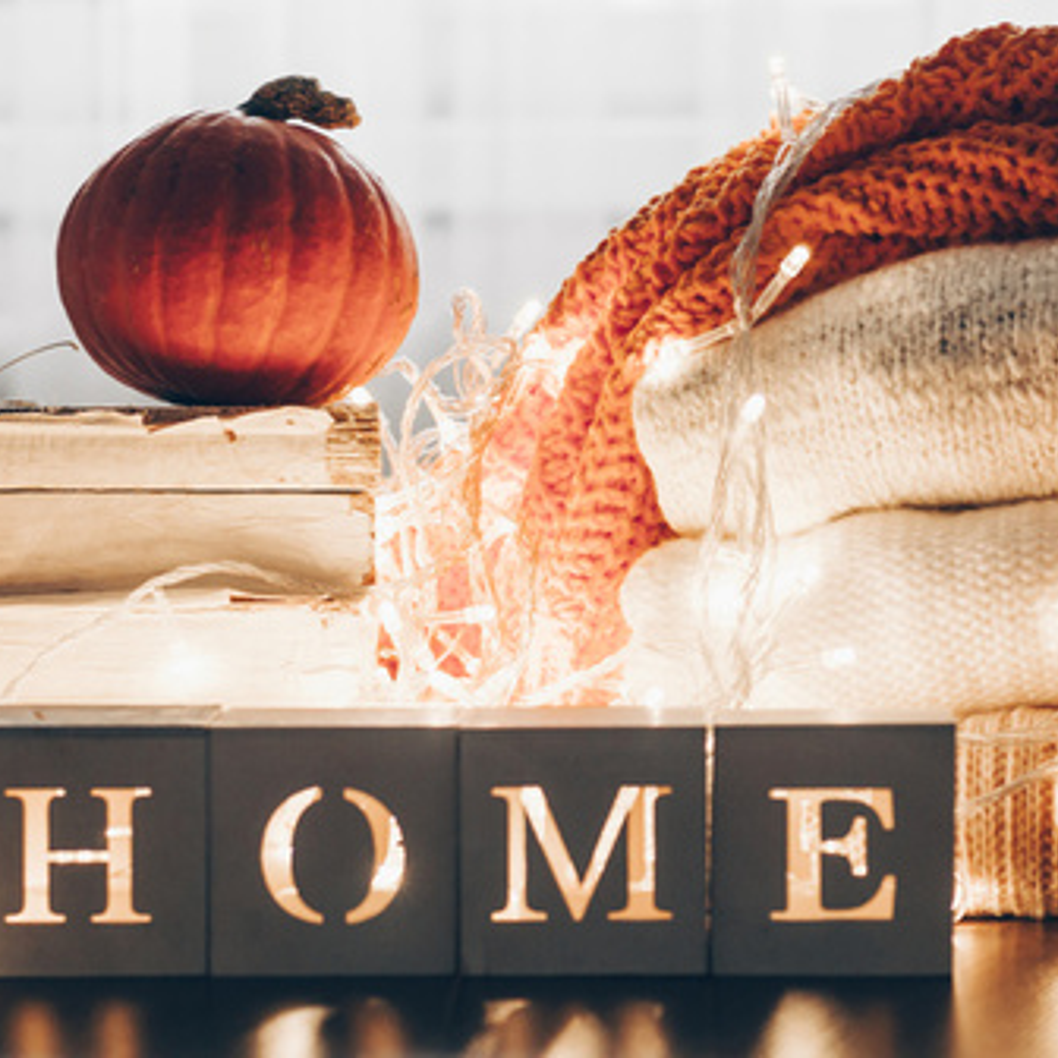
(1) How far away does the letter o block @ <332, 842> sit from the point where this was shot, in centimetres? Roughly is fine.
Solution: The letter o block @ <332, 842> is at a depth of 58 centimetres.
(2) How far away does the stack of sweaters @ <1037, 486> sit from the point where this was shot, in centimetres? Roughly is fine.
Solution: The stack of sweaters @ <1037, 486> is at a depth of 69 centimetres.
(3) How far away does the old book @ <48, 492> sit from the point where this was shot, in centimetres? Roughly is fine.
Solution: The old book @ <48, 492> is at a depth of 70 centimetres.
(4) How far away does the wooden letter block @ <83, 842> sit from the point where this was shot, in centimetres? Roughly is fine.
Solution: The wooden letter block @ <83, 842> is at a depth of 58 centimetres.
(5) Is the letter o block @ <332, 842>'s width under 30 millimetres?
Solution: no
